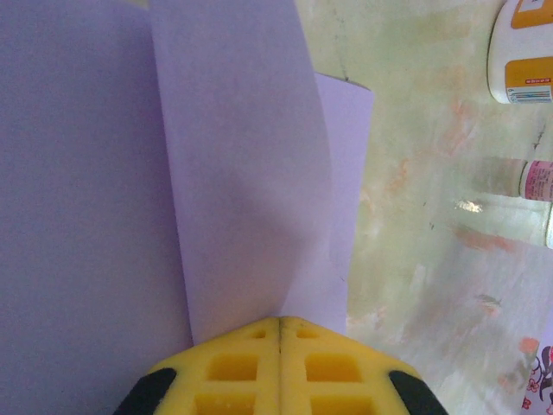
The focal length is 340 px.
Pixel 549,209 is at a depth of 352 millimetres.
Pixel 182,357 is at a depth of 69 millimetres.
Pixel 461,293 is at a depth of 205 millimetres.
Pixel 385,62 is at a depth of 106 millimetres.
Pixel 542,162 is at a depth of 241 millimetres.
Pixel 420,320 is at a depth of 168 millimetres.
